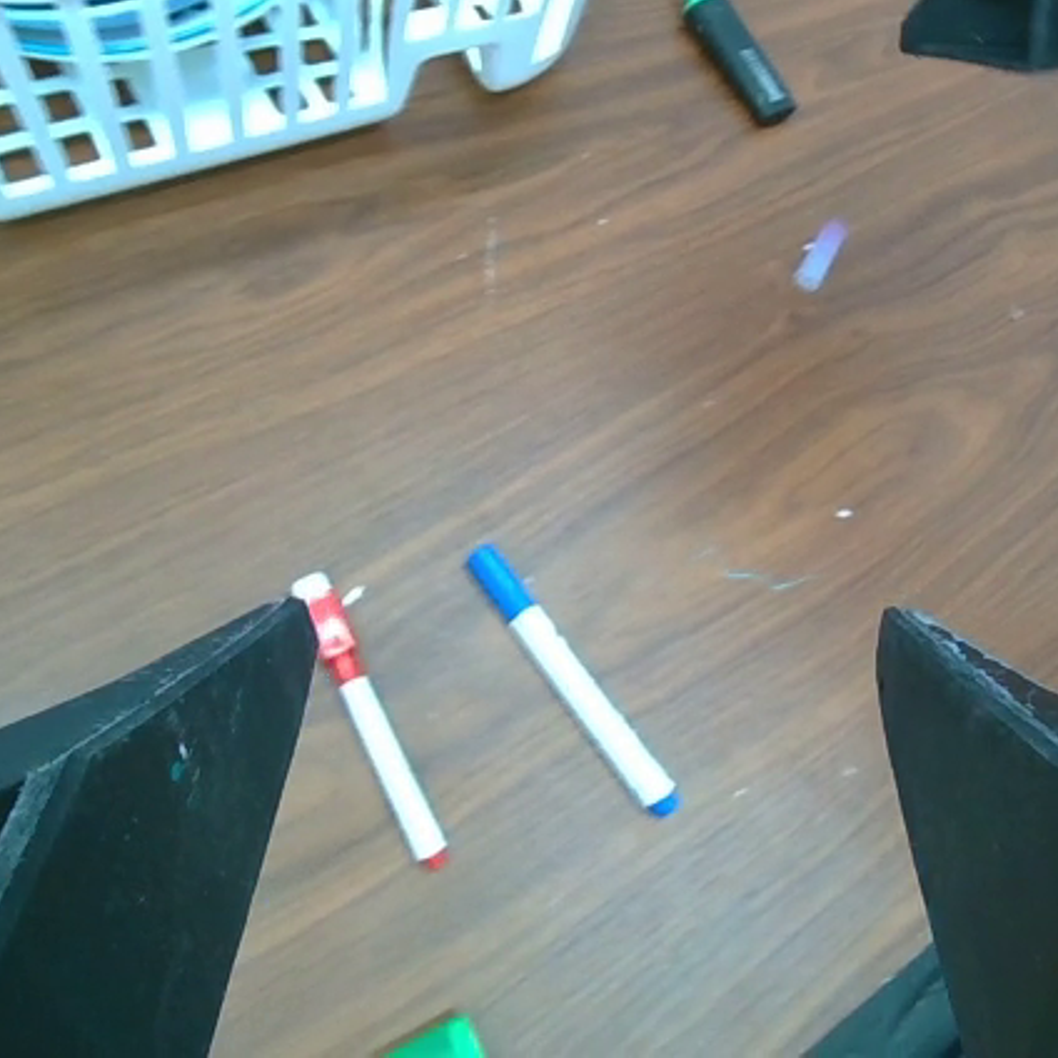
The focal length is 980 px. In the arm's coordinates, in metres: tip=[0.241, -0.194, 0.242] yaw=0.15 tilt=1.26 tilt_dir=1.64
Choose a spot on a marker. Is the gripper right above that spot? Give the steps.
Marker: at (532, 627)
Spot straight below the gripper: (459, 777)
Error right in the image ~ 0.023 m
Error up in the image ~ 0.055 m
Image right, in the arm's axes = (cos(yaw), sin(yaw)) = (cos(0.15), sin(0.15)) = (0.989, 0.149)
Image up, in the arm's axes = (-sin(yaw), cos(yaw)) = (-0.149, 0.989)
Move = error right * image right + error up * image up = 0.023 * (0.989, 0.149) + 0.055 * (-0.149, 0.989) = (0.015, 0.058) m
Target = tip + move = (0.241, -0.194) + (0.015, 0.058) = (0.256, -0.136) m
Distance to move = sqrt(0.015**2 + 0.058**2) = 0.060 m
Lined up (within 0.02 m)? 0.060 >= 0.02, so no
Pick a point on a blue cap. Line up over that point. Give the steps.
Blue cap: at (492, 572)
Spot straight below the gripper: (459, 777)
Error right in the image ~ 0.006 m
Error up in the image ~ 0.075 m
Image right, in the arm's axes = (cos(yaw), sin(yaw)) = (cos(0.15), sin(0.15)) = (0.989, 0.149)
Image up, in the arm's axes = (-sin(yaw), cos(yaw)) = (-0.149, 0.989)
Move = error right * image right + error up * image up = 0.006 * (0.989, 0.149) + 0.075 * (-0.149, 0.989) = (-0.005, 0.075) m
Target = tip + move = (0.241, -0.194) + (-0.005, 0.075) = (0.236, -0.119) m
Distance to move = sqrt((-0.005)**2 + 0.075**2) = 0.075 m
Already lined up (within 0.02 m)? 0.075 >= 0.02, so no
